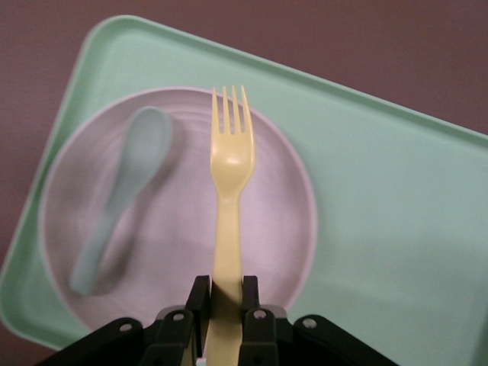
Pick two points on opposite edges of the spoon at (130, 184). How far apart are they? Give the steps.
Physical span ~ 14.3 cm
Edges: (88, 294), (159, 109)
Span in the image = sqrt((159 - 88)**2 + (294 - 109)**2) = 198 px
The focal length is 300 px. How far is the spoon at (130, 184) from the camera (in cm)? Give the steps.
Depth = focal length * physical span / span in the image = 300 * 14.3 / 198 = 21.7 cm
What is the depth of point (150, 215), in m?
0.232
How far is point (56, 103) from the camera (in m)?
0.243
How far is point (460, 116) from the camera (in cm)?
23.2
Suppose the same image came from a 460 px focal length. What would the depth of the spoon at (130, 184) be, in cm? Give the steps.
Depth = focal length * physical span / span in the image = 460 * 14.3 / 198 = 33.2 cm
